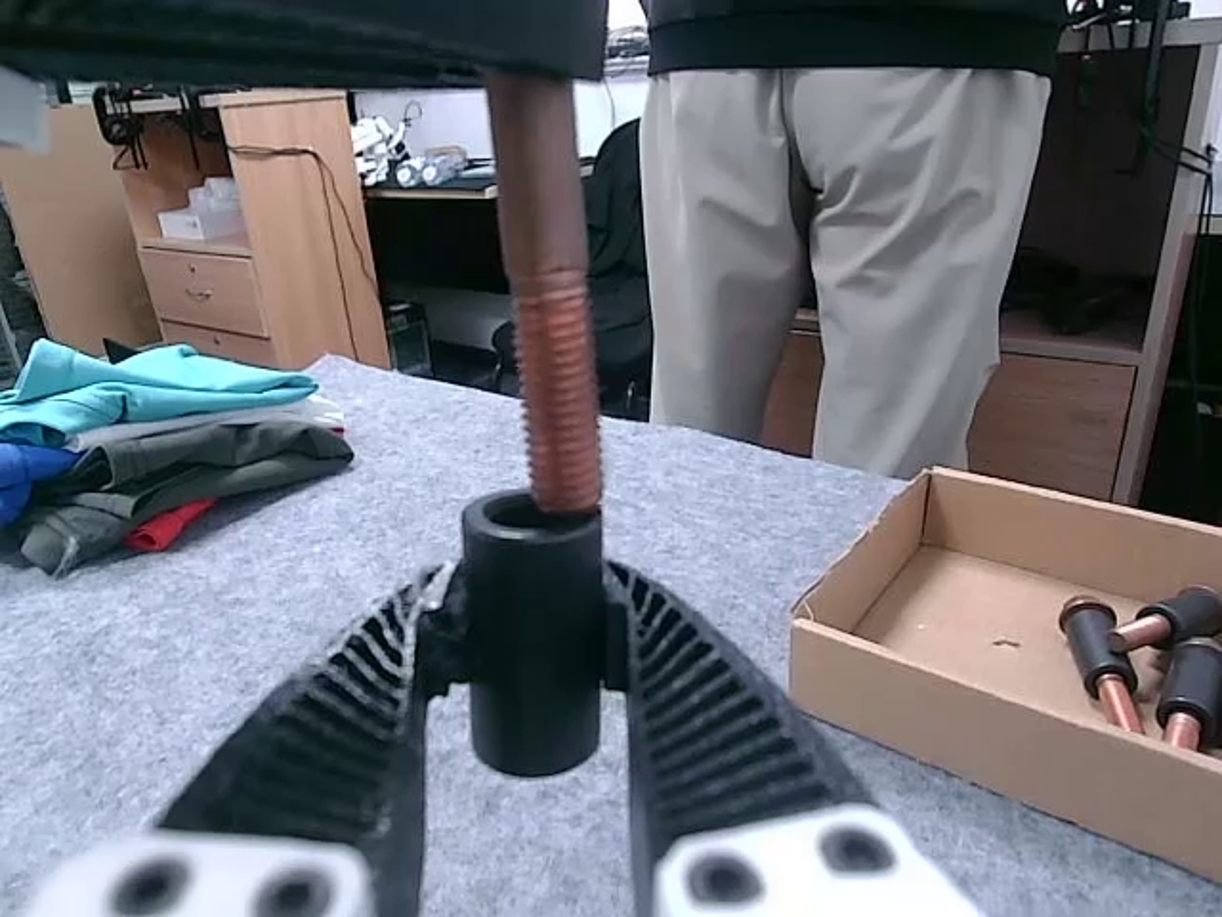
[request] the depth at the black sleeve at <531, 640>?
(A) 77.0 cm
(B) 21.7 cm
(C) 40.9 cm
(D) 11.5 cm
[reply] D
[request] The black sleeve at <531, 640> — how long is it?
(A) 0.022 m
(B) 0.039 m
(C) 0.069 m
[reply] B
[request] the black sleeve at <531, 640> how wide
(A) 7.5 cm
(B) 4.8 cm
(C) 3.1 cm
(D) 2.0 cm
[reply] D
